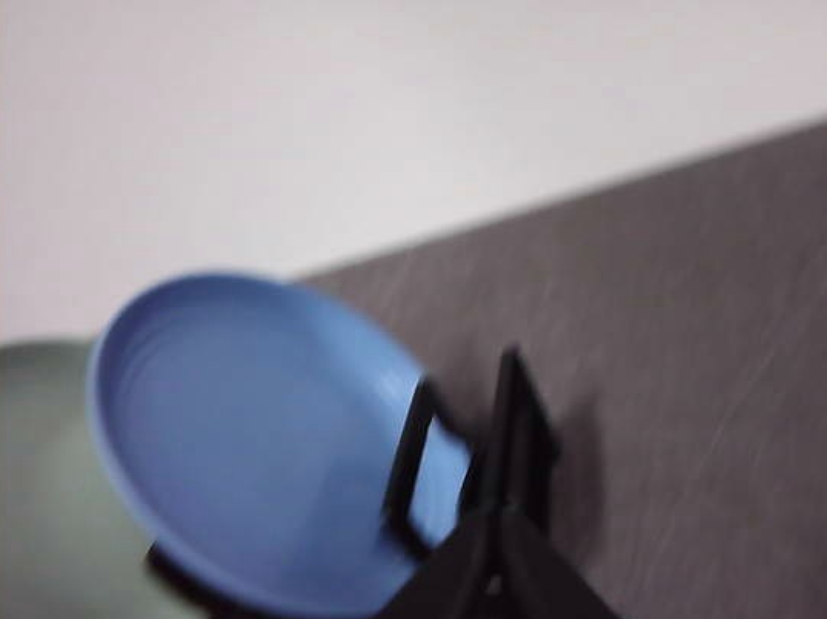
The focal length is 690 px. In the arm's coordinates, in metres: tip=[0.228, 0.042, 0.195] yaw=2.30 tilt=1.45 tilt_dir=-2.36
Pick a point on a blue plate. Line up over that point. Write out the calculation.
Blue plate: at (265, 438)
Spot straight below the gripper: below the picture
Gap right in the picture: about -0.151 m
Gap up in the picture: about 0.198 m
Picture right, in the arm's axes = (cos(yaw), sin(yaw)) = (cos(2.30), sin(2.30)) = (-0.666, 0.746)
Picture up, in the arm's axes = (-sin(yaw), cos(yaw)) = (-0.746, -0.666)
Move = gap right * picture right + gap up * picture up = -0.151 * (-0.666, 0.746) + 0.198 * (-0.746, -0.666) = (-0.047, -0.245) m
New position = tip + move = (0.228, 0.042) + (-0.047, -0.245) = (0.181, -0.203) m
Distance to move = sqrt((-0.047)^2 + (-0.245)^2) = 0.249 m
Lined up before the move (within 0.02 m)? 0.249 >= 0.02, so no
